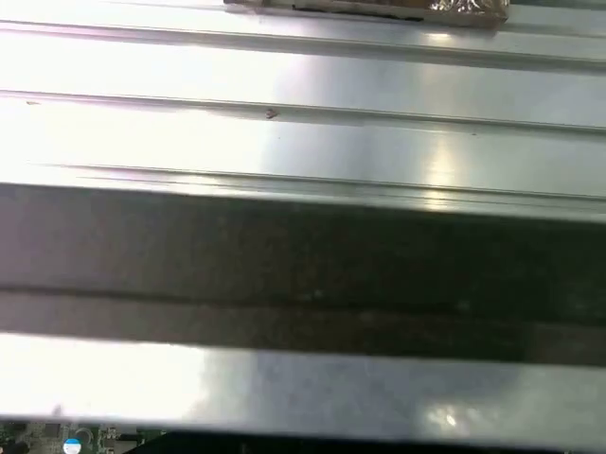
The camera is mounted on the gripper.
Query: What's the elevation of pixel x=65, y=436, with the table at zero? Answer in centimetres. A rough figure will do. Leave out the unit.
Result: 4
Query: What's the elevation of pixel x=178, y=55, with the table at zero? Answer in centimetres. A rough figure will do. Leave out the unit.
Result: 0
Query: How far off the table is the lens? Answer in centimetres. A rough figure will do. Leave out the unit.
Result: 21
